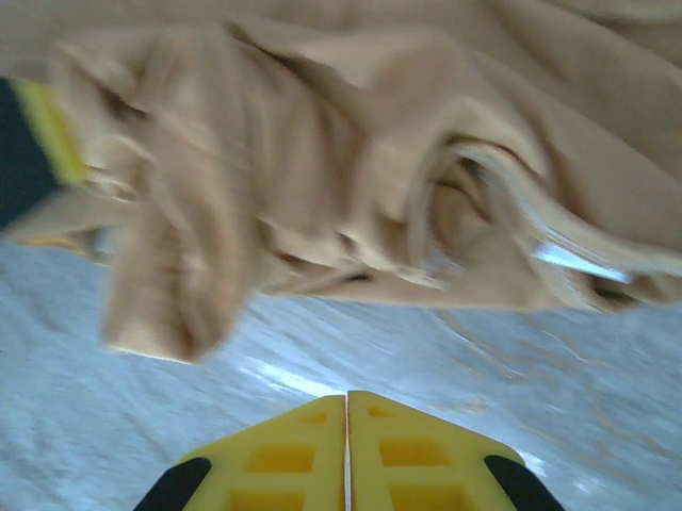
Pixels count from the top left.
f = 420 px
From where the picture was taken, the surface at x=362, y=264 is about 15.1 cm away.
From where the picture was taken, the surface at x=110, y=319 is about 13.1 cm away.
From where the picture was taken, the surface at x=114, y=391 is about 22.7 cm away.
